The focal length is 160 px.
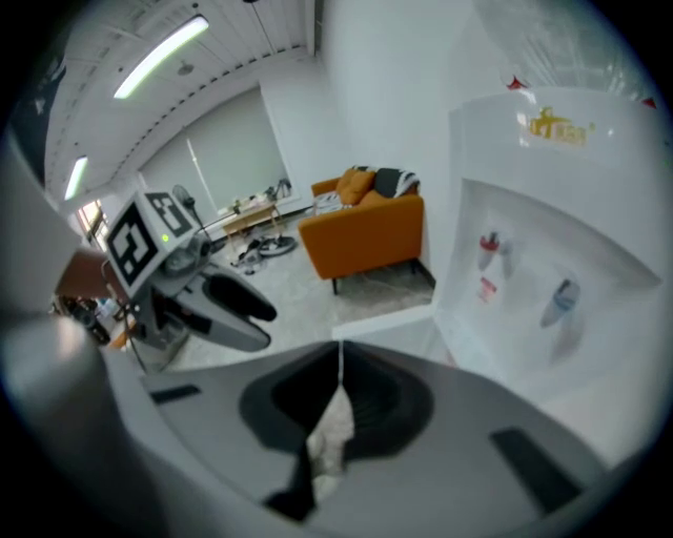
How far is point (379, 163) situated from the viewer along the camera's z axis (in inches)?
48.79

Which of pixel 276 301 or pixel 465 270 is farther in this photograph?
pixel 276 301

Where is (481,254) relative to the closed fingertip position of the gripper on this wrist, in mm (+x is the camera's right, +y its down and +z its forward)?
(188, -64, 60)

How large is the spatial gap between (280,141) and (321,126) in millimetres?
755

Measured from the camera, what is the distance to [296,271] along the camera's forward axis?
144.0 cm

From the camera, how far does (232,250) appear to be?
8.282 ft

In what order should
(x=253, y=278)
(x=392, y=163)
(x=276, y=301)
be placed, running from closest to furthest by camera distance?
(x=392, y=163) → (x=276, y=301) → (x=253, y=278)

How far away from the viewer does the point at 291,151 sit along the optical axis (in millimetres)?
2401

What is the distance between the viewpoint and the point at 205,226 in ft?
10.257

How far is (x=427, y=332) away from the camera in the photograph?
1.385 ft

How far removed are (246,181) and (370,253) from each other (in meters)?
3.291

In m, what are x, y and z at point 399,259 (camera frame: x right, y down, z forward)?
(0.369, -0.029, 0.986)

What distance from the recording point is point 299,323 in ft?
3.119

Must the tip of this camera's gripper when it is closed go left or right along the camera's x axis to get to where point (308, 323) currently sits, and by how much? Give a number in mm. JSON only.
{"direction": "left", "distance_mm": 197}

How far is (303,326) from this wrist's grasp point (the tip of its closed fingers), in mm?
912

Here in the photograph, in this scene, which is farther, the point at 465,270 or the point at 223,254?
the point at 223,254

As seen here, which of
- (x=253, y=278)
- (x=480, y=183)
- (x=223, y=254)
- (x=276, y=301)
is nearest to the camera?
(x=480, y=183)

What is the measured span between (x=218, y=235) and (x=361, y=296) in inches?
153.25

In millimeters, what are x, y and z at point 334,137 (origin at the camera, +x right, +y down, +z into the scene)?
(-114, -2167, 2297)

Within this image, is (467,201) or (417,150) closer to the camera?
(467,201)

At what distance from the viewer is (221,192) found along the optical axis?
111.09 inches

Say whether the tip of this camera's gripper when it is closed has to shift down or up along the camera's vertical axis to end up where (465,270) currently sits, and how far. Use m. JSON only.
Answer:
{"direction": "up", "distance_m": 0.040}

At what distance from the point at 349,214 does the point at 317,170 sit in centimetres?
240.6

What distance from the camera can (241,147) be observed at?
238.3 centimetres

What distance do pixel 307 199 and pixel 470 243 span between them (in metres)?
3.147

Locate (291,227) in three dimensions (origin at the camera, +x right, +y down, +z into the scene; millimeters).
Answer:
(-842, -611, 2585)

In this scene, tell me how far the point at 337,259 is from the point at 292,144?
2614 mm
